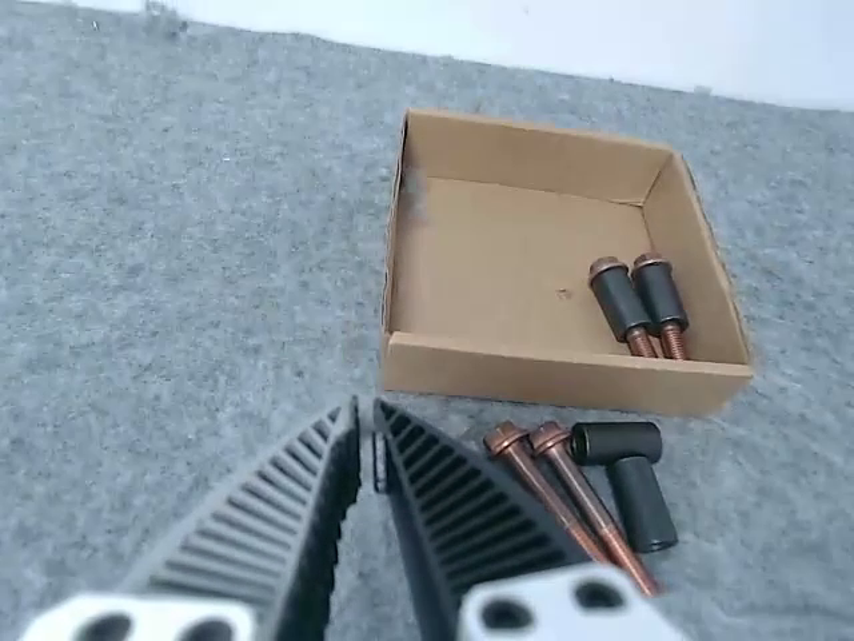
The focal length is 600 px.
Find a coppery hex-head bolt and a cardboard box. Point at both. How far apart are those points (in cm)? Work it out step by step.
Coppery hex-head bolt: pixel (627, 317), depth: about 28.5 cm
Cardboard box: pixel (505, 207), depth: about 33.8 cm
Offset across the image: about 8.0 cm
Depth offset = 33.8 - 28.5 = 5.3 cm
Total distance = sqrt(offset across the image^2 + depth offset^2) = sqrt(8.0^2 + 5.3^2) = 9.6 cm
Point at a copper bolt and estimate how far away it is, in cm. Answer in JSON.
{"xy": [547, 440], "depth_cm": 24.1}
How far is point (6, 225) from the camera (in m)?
0.292
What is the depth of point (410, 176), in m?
0.334
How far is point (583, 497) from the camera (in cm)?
23.4
